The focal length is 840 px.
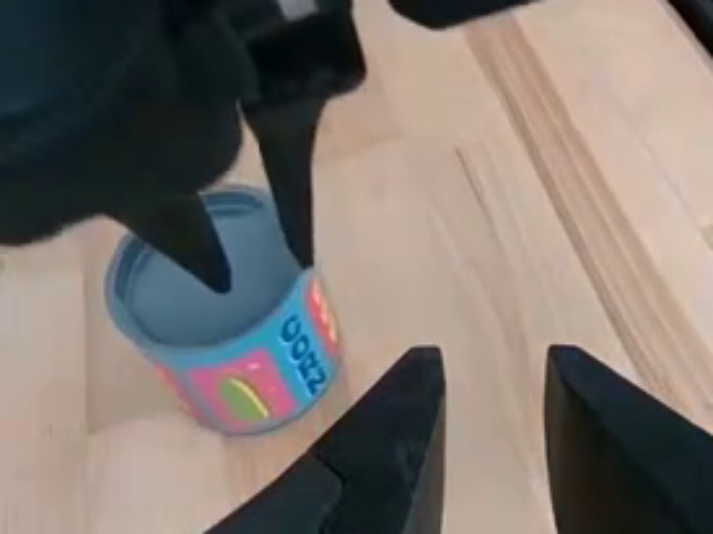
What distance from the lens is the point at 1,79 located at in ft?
0.493

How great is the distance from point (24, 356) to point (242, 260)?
0.379 feet

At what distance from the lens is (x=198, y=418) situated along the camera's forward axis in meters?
0.292

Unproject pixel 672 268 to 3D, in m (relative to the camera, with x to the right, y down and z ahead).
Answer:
(0.116, 0.000, 0.300)

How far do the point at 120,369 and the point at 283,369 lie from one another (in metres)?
0.081

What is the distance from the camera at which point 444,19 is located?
0.624 ft

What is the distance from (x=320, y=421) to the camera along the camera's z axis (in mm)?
291

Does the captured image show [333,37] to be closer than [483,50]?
Yes

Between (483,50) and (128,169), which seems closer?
(128,169)

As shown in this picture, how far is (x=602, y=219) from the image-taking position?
31.8 centimetres

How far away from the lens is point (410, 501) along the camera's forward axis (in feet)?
0.218

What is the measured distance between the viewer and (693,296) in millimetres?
292

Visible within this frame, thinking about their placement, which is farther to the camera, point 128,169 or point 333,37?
point 333,37

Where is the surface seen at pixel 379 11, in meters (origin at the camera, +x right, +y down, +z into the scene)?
(0.012, -0.127, 0.413)

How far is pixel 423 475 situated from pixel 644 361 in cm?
22.8

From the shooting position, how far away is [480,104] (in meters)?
0.364

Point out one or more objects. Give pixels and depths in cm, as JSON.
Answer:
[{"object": "corn can", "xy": [234, 320], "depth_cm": 27.0}]

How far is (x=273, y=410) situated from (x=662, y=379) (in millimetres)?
130
